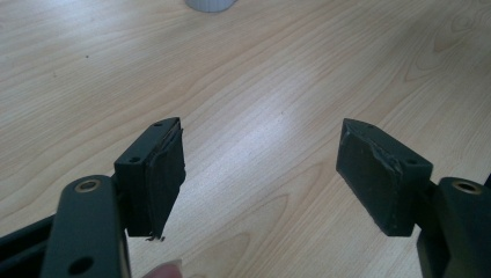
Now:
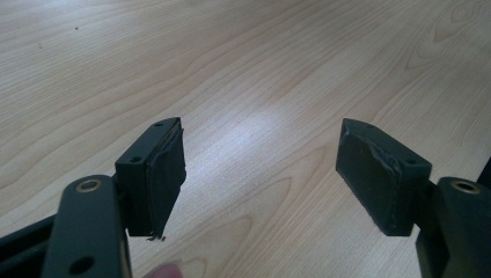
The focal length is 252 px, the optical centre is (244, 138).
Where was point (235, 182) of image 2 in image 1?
[234, 200]
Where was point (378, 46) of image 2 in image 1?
[375, 60]
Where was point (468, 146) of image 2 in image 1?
[469, 158]
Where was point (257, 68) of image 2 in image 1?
[256, 87]
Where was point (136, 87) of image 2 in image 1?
[140, 110]
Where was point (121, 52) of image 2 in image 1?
[127, 77]
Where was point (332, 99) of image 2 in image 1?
[330, 115]
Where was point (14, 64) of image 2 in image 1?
[32, 93]
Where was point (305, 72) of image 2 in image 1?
[302, 89]
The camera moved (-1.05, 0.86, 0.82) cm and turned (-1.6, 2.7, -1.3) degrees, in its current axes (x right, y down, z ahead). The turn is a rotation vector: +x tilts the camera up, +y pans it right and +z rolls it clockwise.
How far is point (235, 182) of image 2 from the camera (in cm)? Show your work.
In image 1: (234, 200)
Lens distortion: small
Corrected for the turn = (234, 200) rotated by (1.6, -2.7, 1.3) degrees = (221, 192)
Shift in x = 221 − 235 = -14 px
Pixels from centre = 221 − 244 = -23 px
Depth = (focal length × move right − pixels from centre × move ahead) ÷ shift = (252 × (-1.05) − (-23) × 0.82) ÷ (-14) = (-264.6 − (-18.86)) ÷ (-14) = -245.74 ÷ (-14) = 17.6 cm
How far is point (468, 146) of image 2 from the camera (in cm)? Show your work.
In image 1: (469, 158)
Lens distortion: small
Corrected for the turn = (469, 158) rotated by (1.6, -2.7, 1.3) degrees = (448, 155)
Shift in x = 448 − 468 = -20 px
Pixels from centre = 448 − 244 = 204 px
Depth = (focal length × move right − pixels from centre × move ahead) ÷ shift = (252 × (-1.05) − 204 × 0.82) ÷ (-20) = (-264.6 − 167.28) ÷ (-20) = -431.88 ÷ (-20) = 21.6 cm
